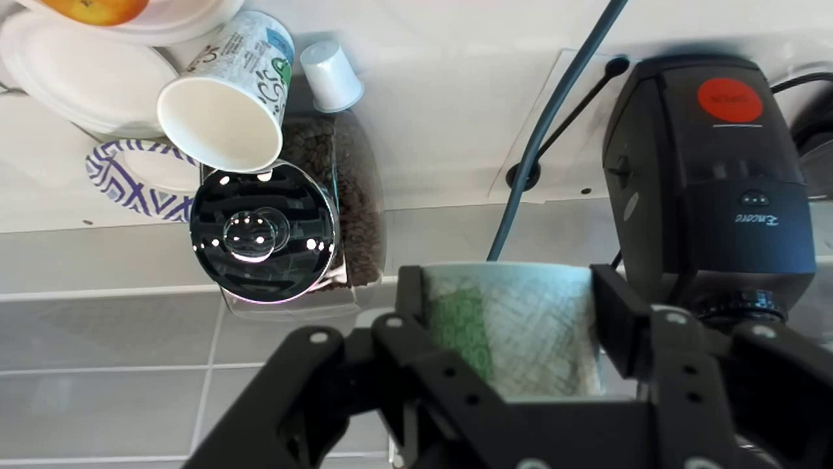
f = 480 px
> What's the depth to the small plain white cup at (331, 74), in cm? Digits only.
41.2
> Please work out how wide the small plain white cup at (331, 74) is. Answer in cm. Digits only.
4.0
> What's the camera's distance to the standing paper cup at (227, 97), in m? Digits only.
0.342
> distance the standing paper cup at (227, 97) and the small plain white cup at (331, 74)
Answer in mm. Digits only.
102
